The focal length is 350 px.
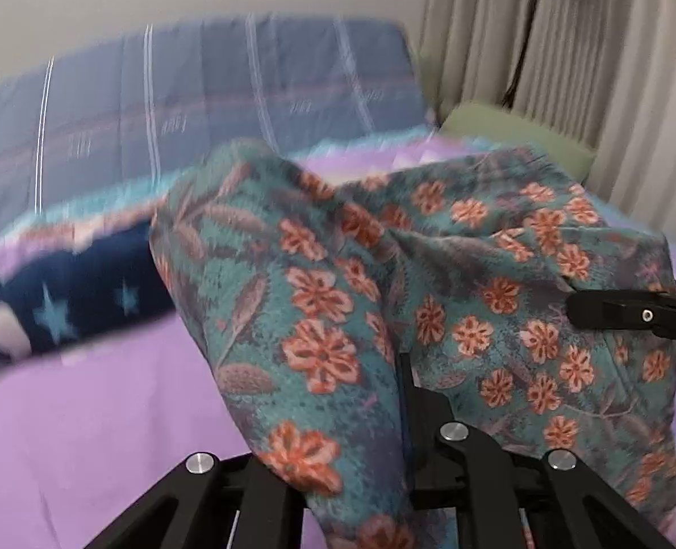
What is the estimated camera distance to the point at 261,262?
0.284ft

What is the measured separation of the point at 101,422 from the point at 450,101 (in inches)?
59.85

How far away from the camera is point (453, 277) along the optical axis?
13.8 cm

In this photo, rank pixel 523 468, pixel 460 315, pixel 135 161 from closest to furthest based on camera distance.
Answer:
pixel 523 468, pixel 460 315, pixel 135 161

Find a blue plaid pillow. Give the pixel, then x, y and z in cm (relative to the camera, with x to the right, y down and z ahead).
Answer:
(186, 112), at (-39.0, -39.9, 74.9)

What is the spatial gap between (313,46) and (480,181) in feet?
3.278

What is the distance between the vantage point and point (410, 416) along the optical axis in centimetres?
8.2

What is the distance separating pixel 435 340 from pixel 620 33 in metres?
1.235

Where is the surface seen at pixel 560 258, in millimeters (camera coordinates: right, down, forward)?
(100, -8, 135)

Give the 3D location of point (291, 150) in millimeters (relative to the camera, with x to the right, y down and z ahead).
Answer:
(-129, -327, 879)

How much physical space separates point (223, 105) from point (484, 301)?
877mm

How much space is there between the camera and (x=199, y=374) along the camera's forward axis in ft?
0.838

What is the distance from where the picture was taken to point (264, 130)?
0.849 m

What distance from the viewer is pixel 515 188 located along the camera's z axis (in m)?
0.163

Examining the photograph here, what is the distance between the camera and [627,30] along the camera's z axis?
58.8cm

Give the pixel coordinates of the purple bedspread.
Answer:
(72, 418)

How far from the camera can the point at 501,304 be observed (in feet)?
0.447

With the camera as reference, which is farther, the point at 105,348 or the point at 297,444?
the point at 105,348

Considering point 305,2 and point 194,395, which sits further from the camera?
point 305,2
